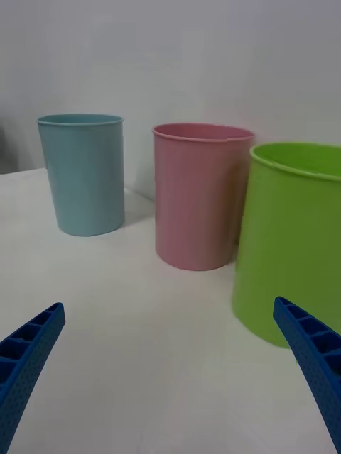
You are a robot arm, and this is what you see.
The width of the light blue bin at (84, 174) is 144 mm.
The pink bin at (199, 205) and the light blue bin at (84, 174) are 231 mm apart.
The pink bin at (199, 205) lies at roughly 422 mm from the camera.
